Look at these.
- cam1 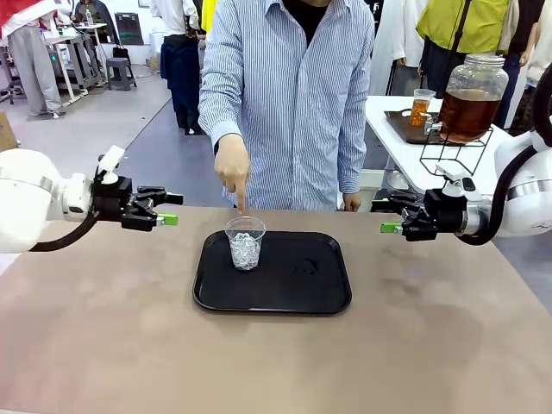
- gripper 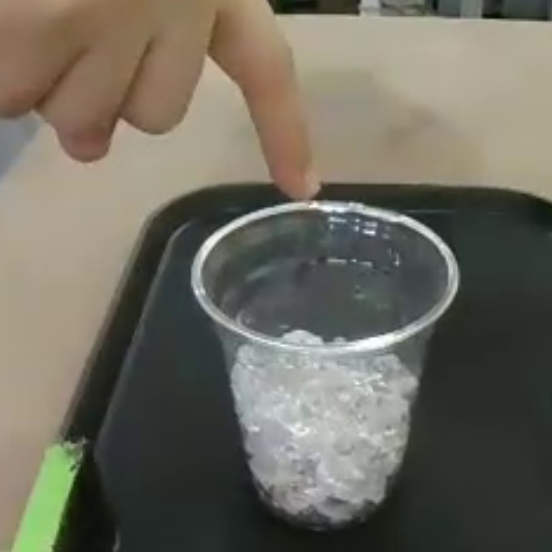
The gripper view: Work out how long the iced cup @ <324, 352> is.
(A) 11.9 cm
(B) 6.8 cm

(A)

